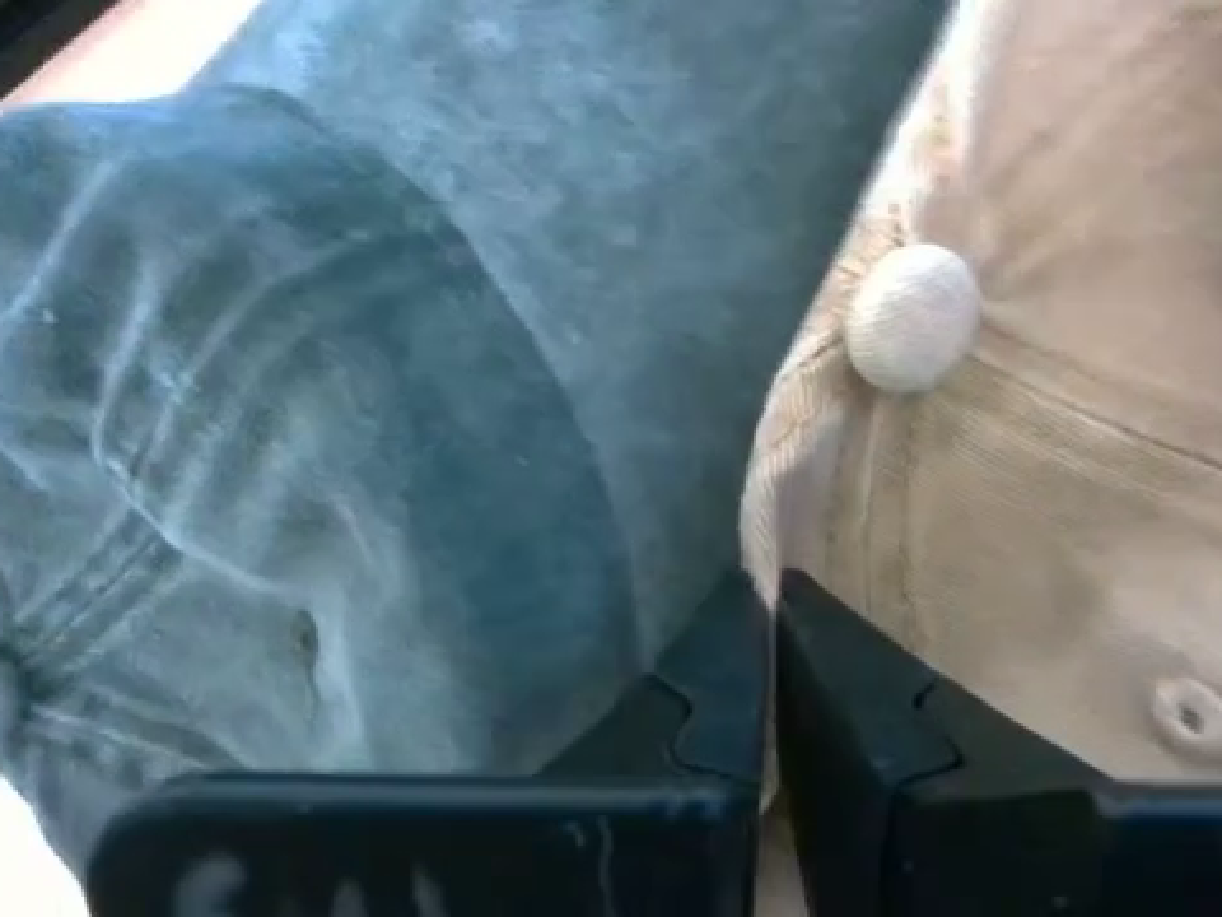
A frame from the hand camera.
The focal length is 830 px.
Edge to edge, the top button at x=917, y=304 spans 0.017 m.
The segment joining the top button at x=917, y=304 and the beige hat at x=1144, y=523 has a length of 0.041 m.
